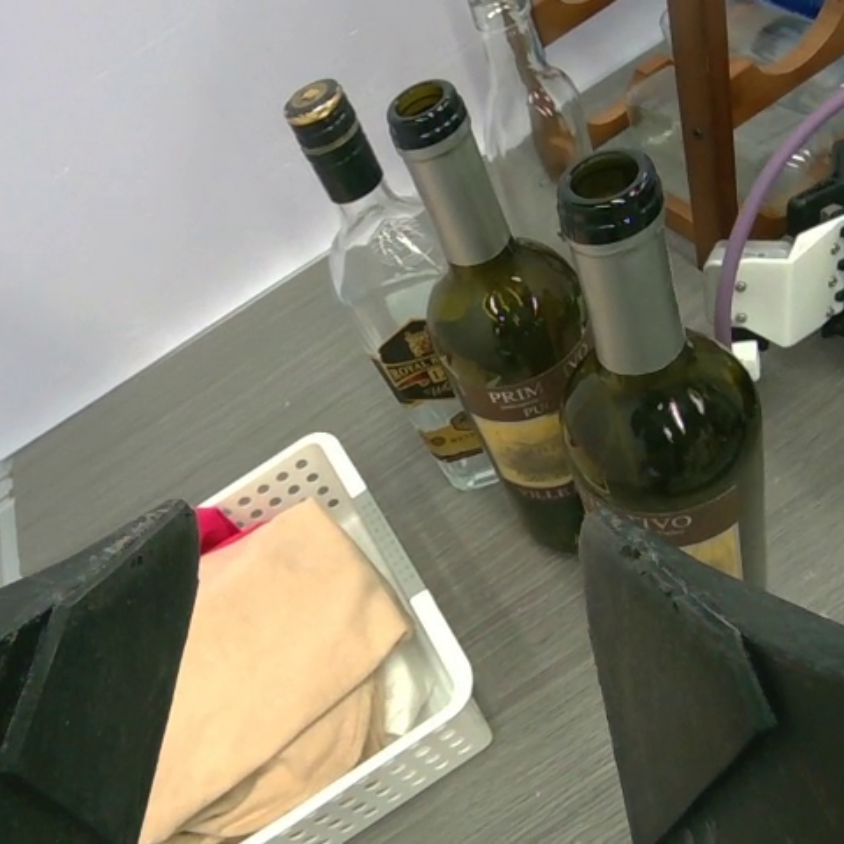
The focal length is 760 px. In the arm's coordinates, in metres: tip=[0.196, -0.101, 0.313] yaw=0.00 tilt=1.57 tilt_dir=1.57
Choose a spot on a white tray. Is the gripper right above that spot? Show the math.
White tray: pixel (308, 473)
Where the gripper would land: (622, 841)
Offset right in the picture ≈ -0.153 m
Offset up in the picture ≈ 0.215 m
Picture right, in the arm's axes = (cos(yaw), sin(yaw)) = (cos(0.00), sin(0.00)) = (1.000, 0.000)
Picture up, in the arm's axes = (-sin(yaw), cos(yaw)) = (0.000, 1.000)
Move = offset right · picture right + offset up · picture up = -0.153 · (1.000, 0.000) + 0.215 · (0.000, 1.000) = (-0.153, 0.215) m
Goal = tip + move = (0.196, -0.101) + (-0.153, 0.215) = (0.043, 0.114) m
Length of the move = √((-0.153)² + 0.215²) = 0.264 m
Lined up (within 0.02 m)? 0.264 ≥ 0.02, so no
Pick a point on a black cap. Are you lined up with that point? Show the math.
Black cap: pixel (609, 185)
Where the gripper would land: (622, 841)
Offset right in the picture ≈ 0.060 m
Offset up in the picture ≈ 0.102 m
Picture right, in the arm's axes = (cos(yaw), sin(yaw)) = (cos(0.00), sin(0.00)) = (1.000, 0.000)
Picture up, in the arm's axes = (-sin(yaw), cos(yaw)) = (0.000, 1.000)
Move = offset right · picture right + offset up · picture up = 0.060 · (1.000, 0.000) + 0.102 · (0.000, 1.000) = (0.060, 0.102) m
Goal = tip + move = (0.196, -0.101) + (0.060, 0.102) = (0.256, 0.001) m
Length of the move = √(0.060² + 0.102²) = 0.118 m
Lined up (within 0.02 m)? 0.118 ≥ 0.02, so no
